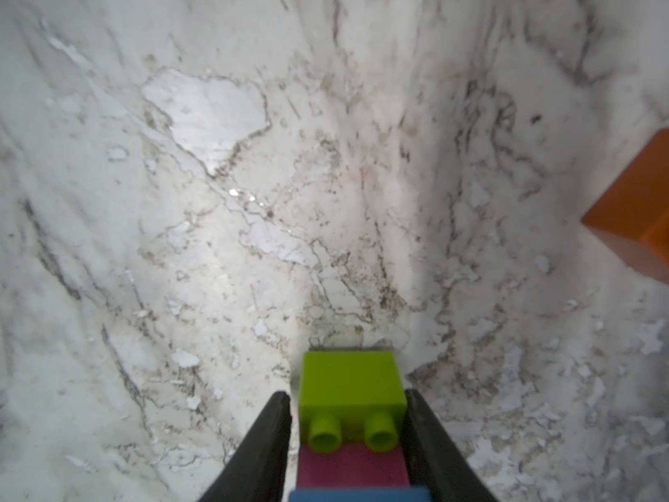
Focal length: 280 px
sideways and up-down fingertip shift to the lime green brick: 0.3 centimeters to the right, 1.5 centimeters up.
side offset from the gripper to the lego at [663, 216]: 8.1 centimeters to the right.
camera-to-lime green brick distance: 8.4 centimeters.
